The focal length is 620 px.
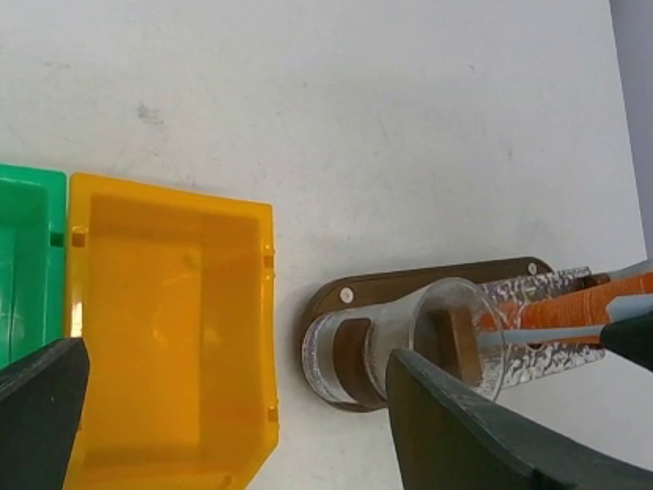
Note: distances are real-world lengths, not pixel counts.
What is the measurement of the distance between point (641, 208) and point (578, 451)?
31.66 inches

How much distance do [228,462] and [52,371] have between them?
26.2 cm

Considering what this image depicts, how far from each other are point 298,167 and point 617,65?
52.2cm

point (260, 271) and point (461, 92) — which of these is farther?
point (461, 92)

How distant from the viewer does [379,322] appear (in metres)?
0.37

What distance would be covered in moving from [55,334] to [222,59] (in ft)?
0.85

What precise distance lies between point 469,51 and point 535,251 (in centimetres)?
20.9

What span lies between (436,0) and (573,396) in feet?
1.36

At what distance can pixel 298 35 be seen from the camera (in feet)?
1.67

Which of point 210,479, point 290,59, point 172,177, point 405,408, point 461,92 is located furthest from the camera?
point 461,92

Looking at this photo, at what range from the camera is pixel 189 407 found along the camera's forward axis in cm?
39.3

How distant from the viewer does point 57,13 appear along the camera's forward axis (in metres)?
0.39

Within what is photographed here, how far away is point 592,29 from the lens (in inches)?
31.03

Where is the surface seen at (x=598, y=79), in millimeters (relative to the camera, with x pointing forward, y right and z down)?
(776, 316, -192)

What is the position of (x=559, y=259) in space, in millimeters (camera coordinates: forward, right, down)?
(670, 239, 16)

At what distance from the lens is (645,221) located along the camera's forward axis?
792 millimetres

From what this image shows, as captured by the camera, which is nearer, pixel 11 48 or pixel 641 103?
pixel 11 48

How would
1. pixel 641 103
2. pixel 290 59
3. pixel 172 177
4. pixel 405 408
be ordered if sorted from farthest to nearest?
pixel 641 103, pixel 290 59, pixel 172 177, pixel 405 408

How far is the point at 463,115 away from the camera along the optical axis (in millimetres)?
617

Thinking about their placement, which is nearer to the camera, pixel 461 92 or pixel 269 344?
pixel 269 344

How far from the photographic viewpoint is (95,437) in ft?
1.16

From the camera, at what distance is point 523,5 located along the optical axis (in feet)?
2.33

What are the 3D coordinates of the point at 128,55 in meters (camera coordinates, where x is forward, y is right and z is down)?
(0.416, -0.135, -0.128)
